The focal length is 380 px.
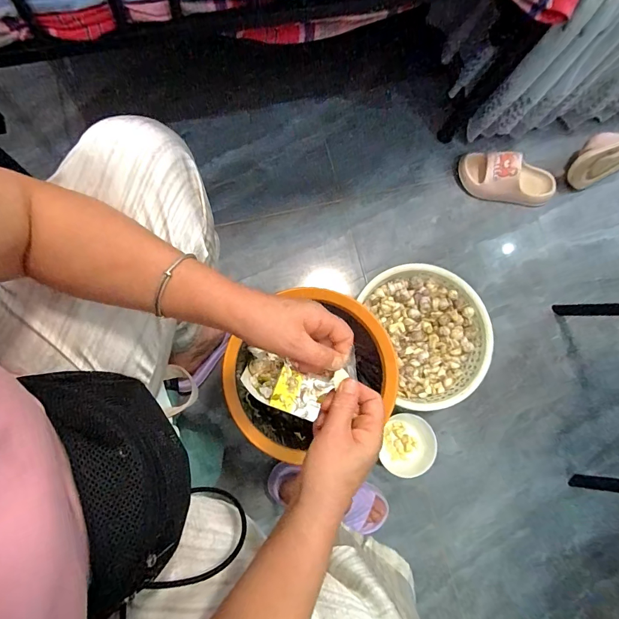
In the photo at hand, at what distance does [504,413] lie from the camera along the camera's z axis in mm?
862

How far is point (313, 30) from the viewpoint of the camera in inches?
22.31

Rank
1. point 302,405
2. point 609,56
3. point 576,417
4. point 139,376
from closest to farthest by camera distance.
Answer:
1. point 139,376
2. point 302,405
3. point 609,56
4. point 576,417

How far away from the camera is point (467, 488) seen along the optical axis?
82.2cm

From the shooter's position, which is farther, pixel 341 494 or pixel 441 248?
pixel 441 248

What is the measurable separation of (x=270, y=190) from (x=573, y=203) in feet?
2.478

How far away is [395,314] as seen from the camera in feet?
2.679

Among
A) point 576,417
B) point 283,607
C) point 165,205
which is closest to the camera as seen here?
point 283,607

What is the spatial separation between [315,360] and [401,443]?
54.4 cm

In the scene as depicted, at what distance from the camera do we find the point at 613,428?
34.92 inches

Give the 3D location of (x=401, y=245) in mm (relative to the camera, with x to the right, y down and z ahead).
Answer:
(216, -151, 924)

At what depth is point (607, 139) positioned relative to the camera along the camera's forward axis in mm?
937

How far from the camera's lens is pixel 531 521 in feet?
2.687

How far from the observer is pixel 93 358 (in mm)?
404

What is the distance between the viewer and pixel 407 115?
99.0 cm

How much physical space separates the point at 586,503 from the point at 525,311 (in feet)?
1.406

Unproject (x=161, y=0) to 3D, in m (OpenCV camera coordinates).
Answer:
(-0.183, -0.377, 0.463)

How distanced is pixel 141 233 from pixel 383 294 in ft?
1.853

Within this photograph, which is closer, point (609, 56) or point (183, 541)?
point (183, 541)

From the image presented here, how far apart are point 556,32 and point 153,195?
2.380ft

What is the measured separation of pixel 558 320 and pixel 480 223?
0.954 ft

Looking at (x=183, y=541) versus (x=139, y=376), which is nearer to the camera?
(x=183, y=541)

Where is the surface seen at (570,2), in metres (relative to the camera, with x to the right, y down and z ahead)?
(0.370, -0.439, 0.582)
